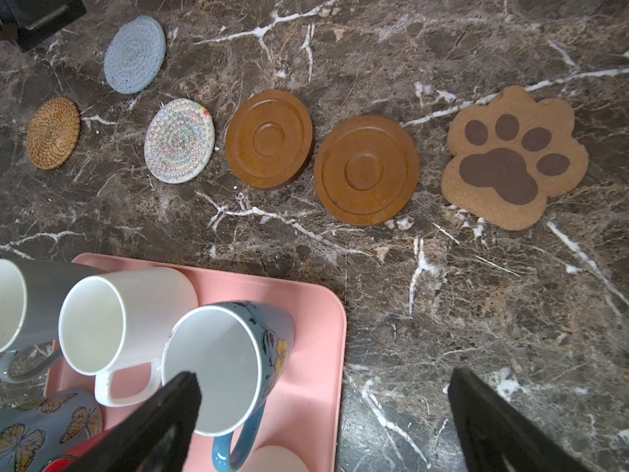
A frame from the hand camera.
Question: In this picture, how far from the camera is point <300, 96>? A rough figure will do.
Answer: 31 centimetres.

Question: distance camera point <380, 316>
A rough figure will do.
Answer: 26 centimetres.

Question: From the camera, how far is point <539, 196>? A rough figure will do.
Answer: 23 centimetres.

Question: If I'm looking through this camera, how far away is point <559, 360>? A rough figure will do.
Answer: 22 centimetres.

Question: If I'm looking through this camera, how far away is point <424, 221>? A rough figure will do.
Answer: 26 centimetres.

Question: distance from camera to point <504, 68>? A rough figure will do.
Answer: 25 centimetres.

Question: Report the depth value at point <306, 383>. A rough figure will do.
Answer: 27 centimetres.

